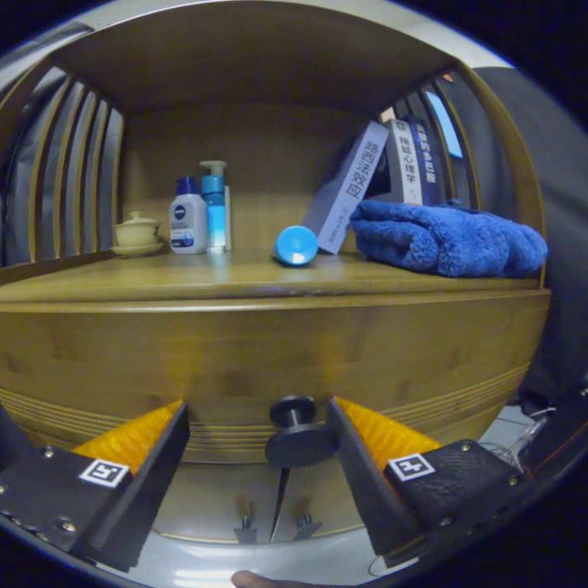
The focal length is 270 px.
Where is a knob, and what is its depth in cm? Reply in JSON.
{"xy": [294, 433], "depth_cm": 11.1}
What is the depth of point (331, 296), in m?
0.137
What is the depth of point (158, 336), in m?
0.128
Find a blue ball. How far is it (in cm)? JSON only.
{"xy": [296, 245], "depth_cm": 19.9}
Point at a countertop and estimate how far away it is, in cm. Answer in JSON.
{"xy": [186, 282], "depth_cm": 14.1}
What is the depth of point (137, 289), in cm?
13.4
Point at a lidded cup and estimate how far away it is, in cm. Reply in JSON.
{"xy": [136, 233], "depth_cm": 35.7}
